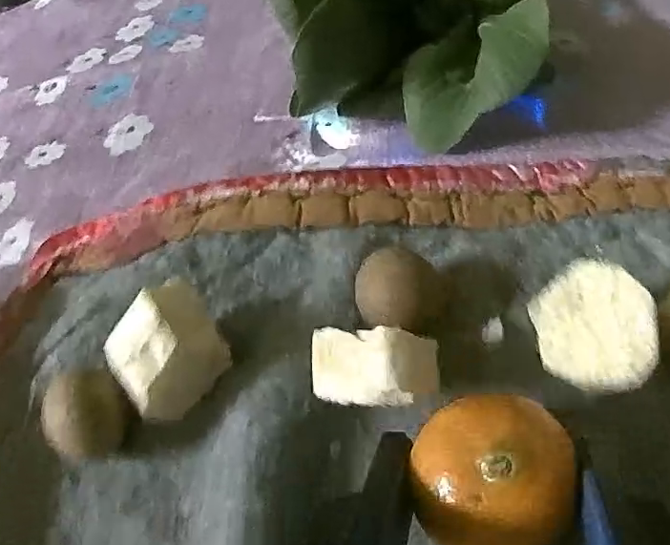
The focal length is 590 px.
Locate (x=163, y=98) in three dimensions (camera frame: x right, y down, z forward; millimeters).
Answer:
(-80, -77, 250)

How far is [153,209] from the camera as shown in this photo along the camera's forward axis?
0.182 metres

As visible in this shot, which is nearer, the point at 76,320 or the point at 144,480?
the point at 144,480

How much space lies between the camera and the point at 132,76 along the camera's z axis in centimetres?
26.7

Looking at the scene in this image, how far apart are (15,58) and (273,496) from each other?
320 millimetres

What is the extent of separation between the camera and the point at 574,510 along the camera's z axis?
0.318ft

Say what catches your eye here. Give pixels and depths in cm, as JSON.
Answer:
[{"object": "orange", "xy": [495, 491], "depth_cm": 9.5}, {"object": "purple flowered cloth", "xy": [116, 73], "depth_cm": 27.2}]

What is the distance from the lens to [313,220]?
0.561 feet

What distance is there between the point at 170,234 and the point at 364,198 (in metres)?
0.060

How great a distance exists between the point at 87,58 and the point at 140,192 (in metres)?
0.134

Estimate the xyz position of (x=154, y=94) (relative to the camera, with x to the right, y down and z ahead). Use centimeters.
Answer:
(-8.6, -8.0, 25.3)

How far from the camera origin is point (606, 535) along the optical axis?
3.00 inches

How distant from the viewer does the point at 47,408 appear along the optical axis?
13.3cm

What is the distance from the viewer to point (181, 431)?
0.142 m

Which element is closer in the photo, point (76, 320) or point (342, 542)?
point (342, 542)

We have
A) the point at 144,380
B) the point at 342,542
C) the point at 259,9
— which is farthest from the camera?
the point at 259,9

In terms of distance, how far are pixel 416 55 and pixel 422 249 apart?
83 millimetres

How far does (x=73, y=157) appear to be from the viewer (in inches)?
9.15
